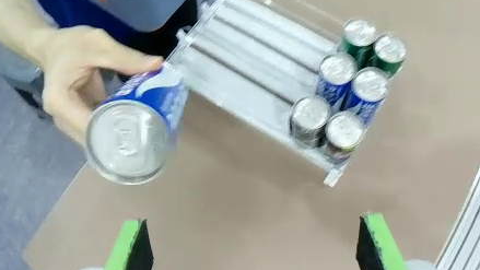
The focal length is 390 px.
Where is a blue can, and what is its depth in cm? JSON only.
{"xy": [369, 87], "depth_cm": 53.6}
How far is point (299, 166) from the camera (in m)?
0.644
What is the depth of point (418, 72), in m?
0.697
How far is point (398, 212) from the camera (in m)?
0.604
